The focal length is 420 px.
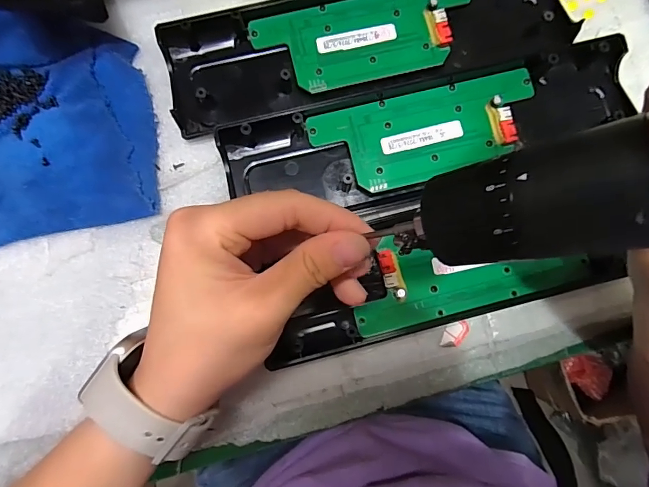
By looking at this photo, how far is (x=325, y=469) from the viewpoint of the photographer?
1.112 feet

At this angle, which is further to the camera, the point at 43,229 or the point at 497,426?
the point at 497,426

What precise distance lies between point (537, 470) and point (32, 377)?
1.247ft

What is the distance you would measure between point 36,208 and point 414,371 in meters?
0.245

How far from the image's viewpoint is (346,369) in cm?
24.6

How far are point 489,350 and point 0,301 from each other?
294mm

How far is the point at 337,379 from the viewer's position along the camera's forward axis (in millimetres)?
247

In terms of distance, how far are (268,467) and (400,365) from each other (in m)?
0.212

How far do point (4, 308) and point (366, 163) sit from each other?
0.232m

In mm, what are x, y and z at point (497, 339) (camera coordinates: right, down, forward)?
(104, 58, 252)

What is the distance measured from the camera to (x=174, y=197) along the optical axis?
0.851 feet

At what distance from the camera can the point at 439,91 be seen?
0.260 metres

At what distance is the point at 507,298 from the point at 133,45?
0.276 metres

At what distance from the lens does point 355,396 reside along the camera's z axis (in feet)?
0.812

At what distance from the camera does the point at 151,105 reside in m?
0.262

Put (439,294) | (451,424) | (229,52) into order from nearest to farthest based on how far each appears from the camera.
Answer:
1. (439,294)
2. (229,52)
3. (451,424)

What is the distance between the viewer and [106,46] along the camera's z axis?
0.847ft

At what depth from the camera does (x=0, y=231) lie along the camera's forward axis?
9.65 inches

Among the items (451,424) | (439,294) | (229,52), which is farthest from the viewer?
(451,424)

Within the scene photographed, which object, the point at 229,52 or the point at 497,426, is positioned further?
the point at 497,426

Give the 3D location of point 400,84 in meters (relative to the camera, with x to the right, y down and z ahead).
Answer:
(0.046, -0.097, 0.261)

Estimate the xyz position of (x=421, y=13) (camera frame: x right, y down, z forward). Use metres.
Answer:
(0.060, -0.142, 0.265)

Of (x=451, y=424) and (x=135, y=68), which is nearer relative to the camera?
(x=135, y=68)
